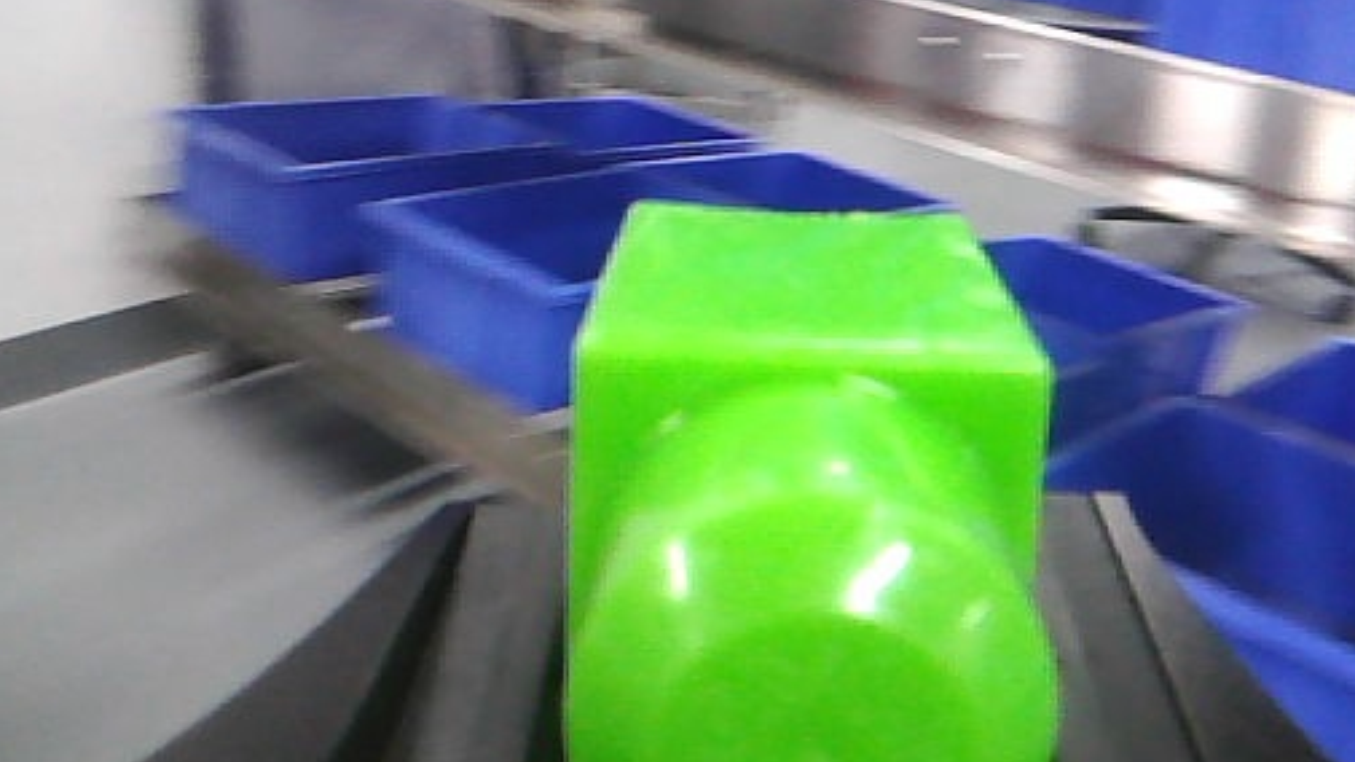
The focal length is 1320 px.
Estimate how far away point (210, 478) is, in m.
1.99
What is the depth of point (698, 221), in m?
0.12
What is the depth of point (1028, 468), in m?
0.09
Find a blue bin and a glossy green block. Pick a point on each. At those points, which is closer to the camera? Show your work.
Blue bin: at (1345, 575), depth ≈ 135.3 cm
Glossy green block: at (817, 677), depth ≈ 7.7 cm
Compare the depths: 7.7 < 135.3
Answer: glossy green block
